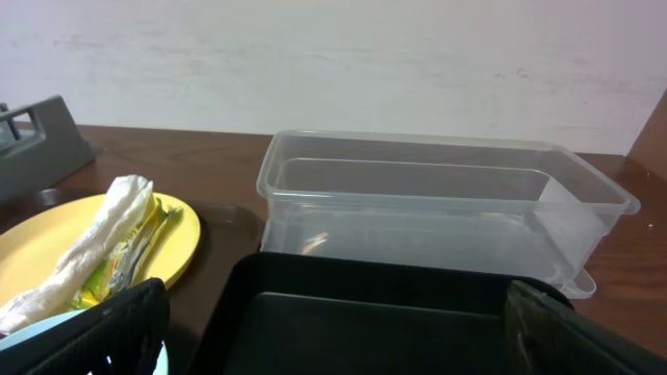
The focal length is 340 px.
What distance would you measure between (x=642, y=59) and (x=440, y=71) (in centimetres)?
32.6

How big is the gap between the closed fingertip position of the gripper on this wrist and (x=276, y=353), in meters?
0.19

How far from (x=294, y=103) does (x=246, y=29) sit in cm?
13.9

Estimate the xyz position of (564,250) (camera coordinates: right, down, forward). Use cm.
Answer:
(22.8, 6.3, 32.7)

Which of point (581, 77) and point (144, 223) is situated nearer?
point (144, 223)

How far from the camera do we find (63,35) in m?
0.54

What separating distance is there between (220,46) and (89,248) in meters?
0.38

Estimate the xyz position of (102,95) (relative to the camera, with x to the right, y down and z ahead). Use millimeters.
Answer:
(-401, -160, 590)

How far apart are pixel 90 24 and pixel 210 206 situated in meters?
0.40

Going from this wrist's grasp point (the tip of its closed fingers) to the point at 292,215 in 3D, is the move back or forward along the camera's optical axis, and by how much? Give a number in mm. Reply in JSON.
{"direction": "forward", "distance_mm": 182}

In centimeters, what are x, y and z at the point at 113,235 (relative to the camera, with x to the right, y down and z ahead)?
(-20.6, 4.7, 31.8)

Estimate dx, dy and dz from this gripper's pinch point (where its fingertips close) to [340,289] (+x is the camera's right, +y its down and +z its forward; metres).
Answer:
(0.009, 0.057, 0.206)

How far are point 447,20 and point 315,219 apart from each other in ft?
1.38

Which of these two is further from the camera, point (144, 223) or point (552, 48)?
point (552, 48)

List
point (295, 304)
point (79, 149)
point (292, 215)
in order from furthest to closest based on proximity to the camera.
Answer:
point (79, 149) > point (295, 304) > point (292, 215)

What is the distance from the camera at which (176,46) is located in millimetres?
548

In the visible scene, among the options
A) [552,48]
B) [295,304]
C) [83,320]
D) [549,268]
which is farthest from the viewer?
[552,48]

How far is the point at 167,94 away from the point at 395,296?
51.7 centimetres

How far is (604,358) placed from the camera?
0.06 meters

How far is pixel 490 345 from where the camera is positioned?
27.3 centimetres

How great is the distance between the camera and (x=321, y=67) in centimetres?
56.1

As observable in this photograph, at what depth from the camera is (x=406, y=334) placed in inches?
10.90

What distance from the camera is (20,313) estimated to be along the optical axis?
0.24 meters

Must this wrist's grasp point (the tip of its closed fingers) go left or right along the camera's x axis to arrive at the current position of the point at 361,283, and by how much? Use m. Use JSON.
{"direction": "right", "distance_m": 0.027}

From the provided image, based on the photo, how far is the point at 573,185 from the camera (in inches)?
13.53

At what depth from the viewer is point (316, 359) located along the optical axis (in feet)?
0.83

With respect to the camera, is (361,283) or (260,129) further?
(260,129)
